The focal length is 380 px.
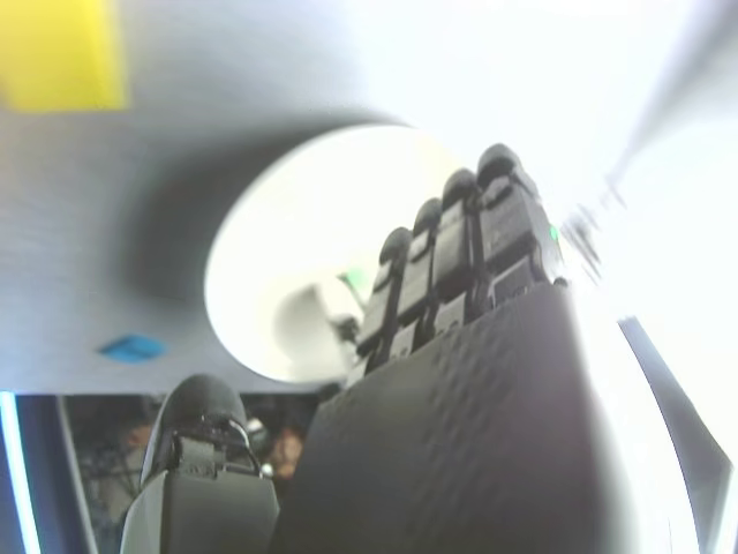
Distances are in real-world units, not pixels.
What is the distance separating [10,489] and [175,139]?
0.527 meters

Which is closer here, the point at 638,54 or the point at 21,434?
the point at 638,54

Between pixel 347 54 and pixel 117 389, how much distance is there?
14.75 inches

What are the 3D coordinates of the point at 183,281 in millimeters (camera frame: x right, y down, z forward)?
(-143, -9, 256)

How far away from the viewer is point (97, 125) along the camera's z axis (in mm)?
137

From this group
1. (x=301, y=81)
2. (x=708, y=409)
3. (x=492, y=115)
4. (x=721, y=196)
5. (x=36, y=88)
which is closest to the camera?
(x=36, y=88)

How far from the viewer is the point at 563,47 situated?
0.221 metres

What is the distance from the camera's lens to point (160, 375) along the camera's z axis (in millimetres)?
386

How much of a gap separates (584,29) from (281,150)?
18.5 centimetres

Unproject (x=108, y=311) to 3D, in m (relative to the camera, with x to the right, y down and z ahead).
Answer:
(-0.187, 0.011, 0.247)

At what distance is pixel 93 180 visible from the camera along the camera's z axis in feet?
0.516

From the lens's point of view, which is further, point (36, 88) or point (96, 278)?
point (96, 278)

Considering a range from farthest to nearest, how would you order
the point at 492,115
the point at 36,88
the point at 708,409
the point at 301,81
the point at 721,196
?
the point at 708,409 → the point at 721,196 → the point at 492,115 → the point at 301,81 → the point at 36,88

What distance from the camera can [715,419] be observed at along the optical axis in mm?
538

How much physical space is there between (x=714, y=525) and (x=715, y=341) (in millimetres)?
308

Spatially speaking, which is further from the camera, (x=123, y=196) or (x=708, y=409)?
(x=708, y=409)

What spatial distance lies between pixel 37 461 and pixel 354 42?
2.005 feet

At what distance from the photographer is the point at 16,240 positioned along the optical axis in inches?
6.47

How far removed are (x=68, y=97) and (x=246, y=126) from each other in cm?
6.8

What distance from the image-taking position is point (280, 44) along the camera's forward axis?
143 mm

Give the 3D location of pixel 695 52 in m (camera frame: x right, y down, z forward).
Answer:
(0.239, -0.192, 0.293)

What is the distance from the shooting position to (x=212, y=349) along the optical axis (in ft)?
1.273

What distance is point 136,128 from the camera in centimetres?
14.6
